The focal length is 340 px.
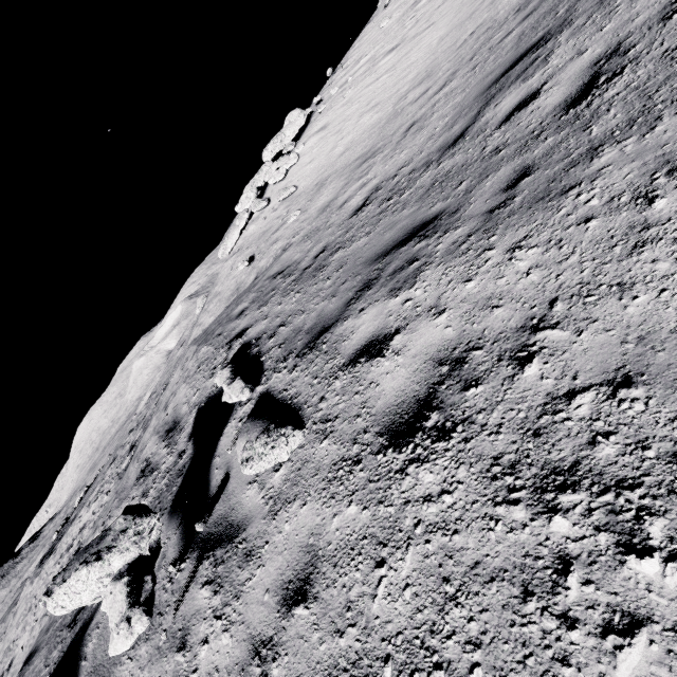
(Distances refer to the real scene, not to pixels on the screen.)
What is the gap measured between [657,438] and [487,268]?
175 centimetres

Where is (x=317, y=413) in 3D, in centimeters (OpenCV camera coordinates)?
(-21, 74, 338)

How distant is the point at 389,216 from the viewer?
18.9 ft

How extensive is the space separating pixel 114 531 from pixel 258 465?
164cm

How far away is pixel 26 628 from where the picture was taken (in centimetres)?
1529

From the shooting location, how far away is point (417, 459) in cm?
226

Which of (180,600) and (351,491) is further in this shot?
(180,600)

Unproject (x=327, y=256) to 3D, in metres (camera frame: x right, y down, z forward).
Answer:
(-0.21, -1.58, 6.54)

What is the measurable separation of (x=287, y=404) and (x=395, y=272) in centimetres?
202

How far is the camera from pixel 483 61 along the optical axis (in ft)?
24.2

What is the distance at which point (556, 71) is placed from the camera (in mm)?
4430

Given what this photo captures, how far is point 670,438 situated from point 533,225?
6.29 feet

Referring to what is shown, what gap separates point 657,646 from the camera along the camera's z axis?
3.81 ft

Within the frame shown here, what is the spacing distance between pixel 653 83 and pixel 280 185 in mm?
13310

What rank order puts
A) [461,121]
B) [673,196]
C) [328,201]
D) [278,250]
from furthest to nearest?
[278,250] → [328,201] → [461,121] → [673,196]

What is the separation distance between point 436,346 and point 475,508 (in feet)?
4.17

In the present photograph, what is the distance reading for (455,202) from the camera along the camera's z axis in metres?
4.22

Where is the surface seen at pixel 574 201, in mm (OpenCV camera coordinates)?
(1839, -1065, 2633)

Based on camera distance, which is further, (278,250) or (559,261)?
(278,250)

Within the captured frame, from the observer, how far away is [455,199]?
14.1 feet

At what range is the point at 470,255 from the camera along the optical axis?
10.3 ft

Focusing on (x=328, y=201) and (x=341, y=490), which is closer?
(x=341, y=490)

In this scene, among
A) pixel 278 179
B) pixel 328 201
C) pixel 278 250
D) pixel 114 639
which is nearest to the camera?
pixel 114 639
